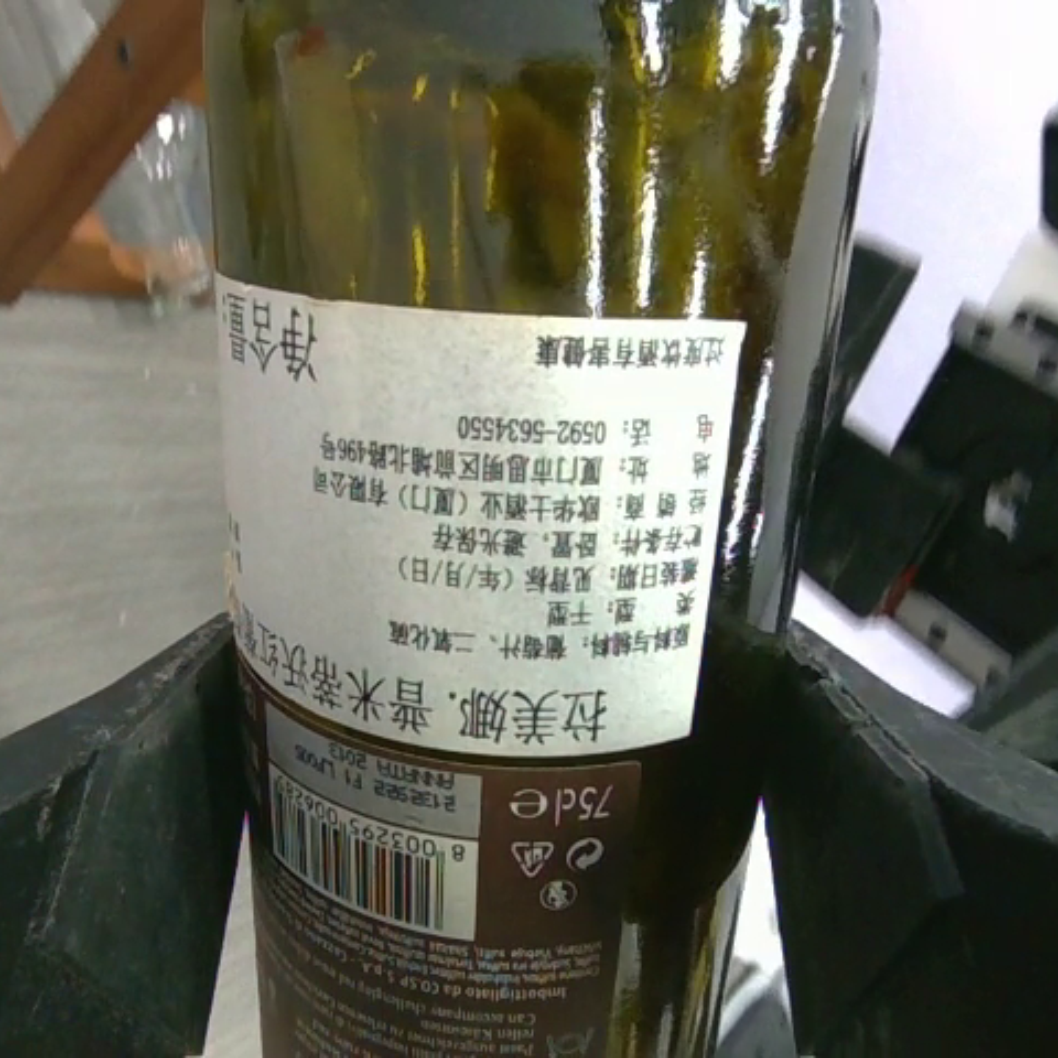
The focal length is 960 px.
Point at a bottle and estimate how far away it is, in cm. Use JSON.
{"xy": [534, 186], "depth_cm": 8.4}
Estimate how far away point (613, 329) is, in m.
0.09
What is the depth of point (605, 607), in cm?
9.5
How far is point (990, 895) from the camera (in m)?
0.07
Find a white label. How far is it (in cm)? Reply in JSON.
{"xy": [474, 452], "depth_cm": 9.1}
